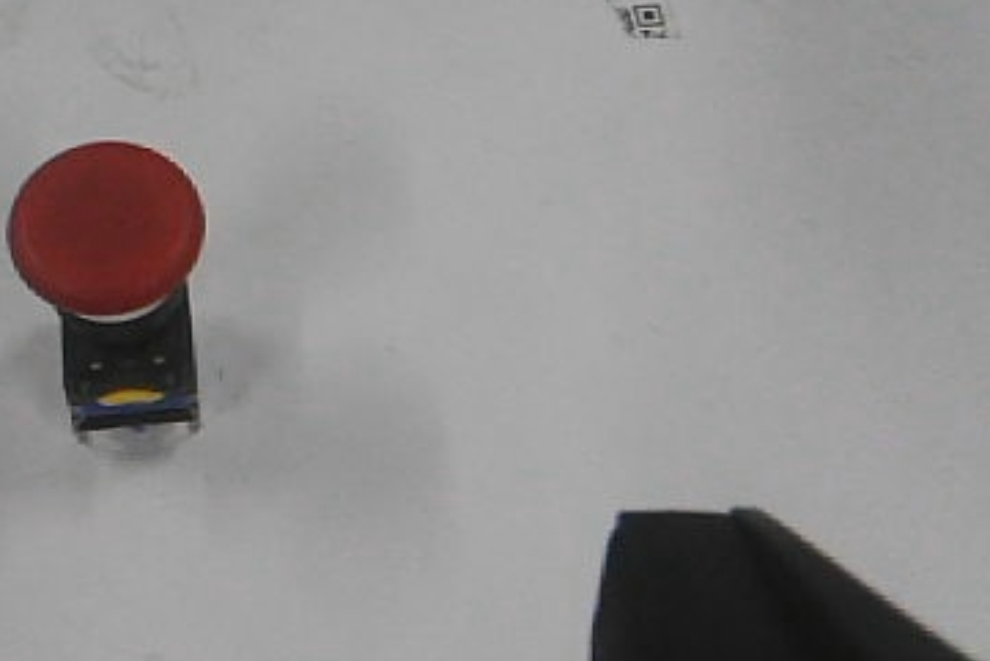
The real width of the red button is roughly 38 millimetres.
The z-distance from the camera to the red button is 262 millimetres.
